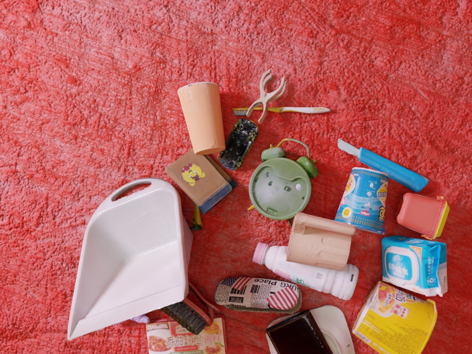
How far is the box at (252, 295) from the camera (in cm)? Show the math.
Edge pixels: (214, 291), (302, 297)
Real size across the line of sight: about 16.5 cm
Size in the image = sqrt((302 - 214)^2 + (297 - 291)^2) = 88 px
Focal length: about 450 px
Depth = focal length * real size / size in the image = 450 * 16.5 / 88 = 84.4 cm
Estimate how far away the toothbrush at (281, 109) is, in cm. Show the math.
Edge pixels: (233, 111), (330, 109)
Real size across the line of sight: about 18.8 cm
Size in the image = sqrt((330 - 233)^2 + (111 - 109)^2) = 97 px
Depth = focal length * real size / size in the image = 450 * 18.8 / 97 = 87.2 cm
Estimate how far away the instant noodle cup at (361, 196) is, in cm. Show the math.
Edge pixels: (374, 170), (358, 228)
Real size across the line of sight: about 11.3 cm
Size in the image = sqrt((374 - 358)^2 + (228 - 170)^2) = 60 px
Depth = focal length * real size / size in the image = 450 * 11.3 / 60 = 84.8 cm
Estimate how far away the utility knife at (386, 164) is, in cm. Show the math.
Edge pixels: (337, 142), (425, 186)
Real size across the line of sight: about 18.9 cm
Size in the image = sqrt((425 - 337)^2 + (186 - 142)^2) = 98 px
Depth = focal length * real size / size in the image = 450 * 18.9 / 98 = 86.8 cm
